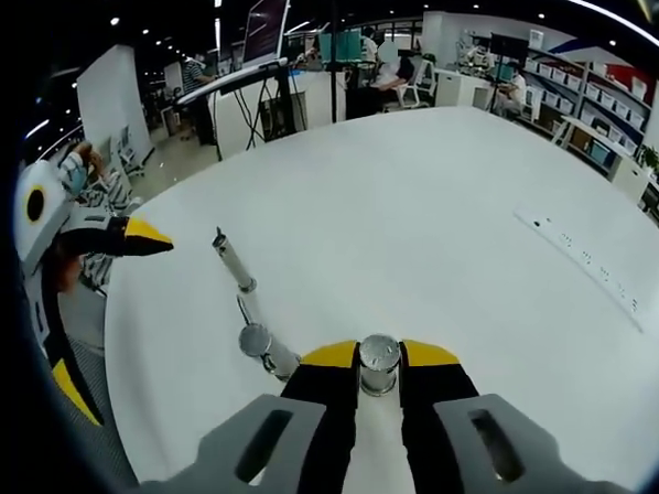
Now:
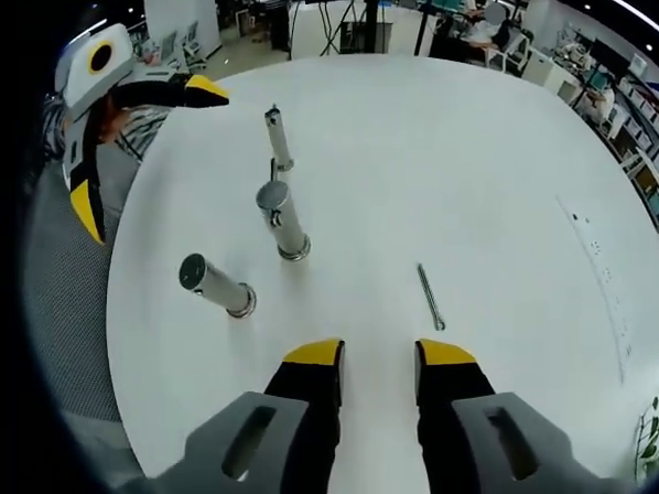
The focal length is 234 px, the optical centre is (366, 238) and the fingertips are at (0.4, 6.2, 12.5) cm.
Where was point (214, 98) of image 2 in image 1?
[156, 244]
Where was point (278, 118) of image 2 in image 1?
[226, 244]
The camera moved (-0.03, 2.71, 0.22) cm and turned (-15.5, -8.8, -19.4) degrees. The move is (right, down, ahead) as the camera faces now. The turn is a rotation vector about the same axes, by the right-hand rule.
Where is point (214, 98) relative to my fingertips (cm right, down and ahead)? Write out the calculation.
In image 1: (156, 244)
Lens distortion: too large to triangulate
Estimated depth ~ 13.7 cm
Right of the camera ~ -12.7 cm
Down from the camera ~ -11.7 cm
Offset = (right, down, depth) - fingertips = (-12.7, -11.7, 13.7) - (0.4, 6.2, 12.5) = (-13.1, -17.9, 1.2) cm
Between the fingers? no
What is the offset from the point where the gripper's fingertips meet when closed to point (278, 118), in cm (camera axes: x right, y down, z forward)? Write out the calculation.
In image 1: (226, 244)
Lens distortion: too large to triangulate
Estimated depth ~ 15.9 cm
Right of the camera ~ -7.1 cm
Down from the camera ~ -9.6 cm
Offset = (right, down, depth) - fingertips = (-7.1, -9.6, 15.9) - (0.4, 6.2, 12.5) = (-7.5, -15.8, 3.4) cm
Between the fingers? no
